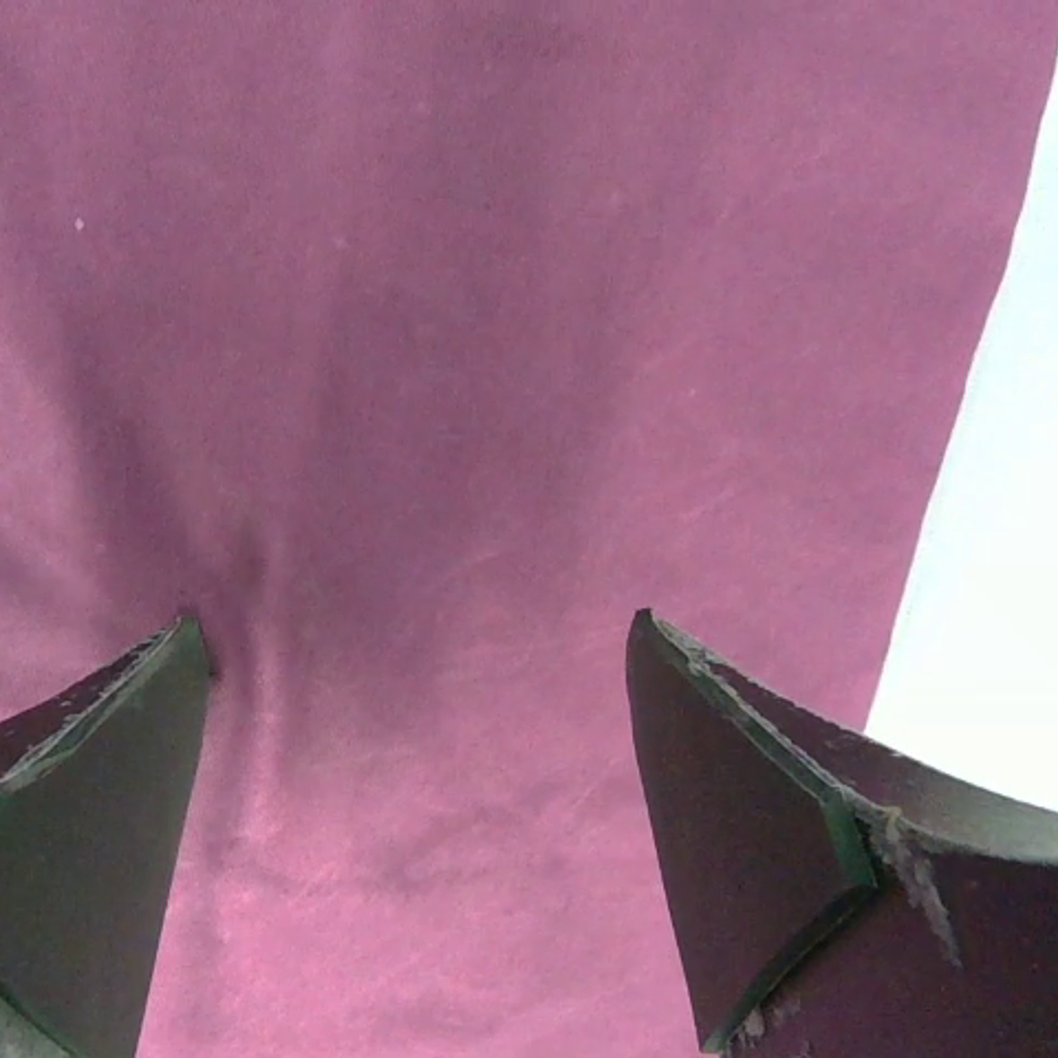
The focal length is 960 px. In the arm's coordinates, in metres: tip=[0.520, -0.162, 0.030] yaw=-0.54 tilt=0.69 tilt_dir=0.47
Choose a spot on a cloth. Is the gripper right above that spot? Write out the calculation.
Cloth: at (400, 331)
Where the gripper would land: (371, 597)
Error right in the image ≈ 0.005 m
Error up in the image ≈ 0.046 m
Image right, in the arm's axes = (cos(yaw), sin(yaw)) = (cos(-0.54), sin(-0.54)) = (0.858, -0.514)
Image up, in the arm's axes = (-sin(yaw), cos(yaw)) = (0.514, 0.858)
Move = error right × image right + error up × image up = 0.005 × (0.858, -0.514) + 0.046 × (0.514, 0.858) = (0.028, 0.037) m
Goal = tip + move = (0.520, -0.162) + (0.028, 0.037) = (0.548, -0.125) m
Length of the move = √(0.028² + 0.037²) = 0.046 m
Lined up (within 0.02 m)? 0.046 ≥ 0.02, so no
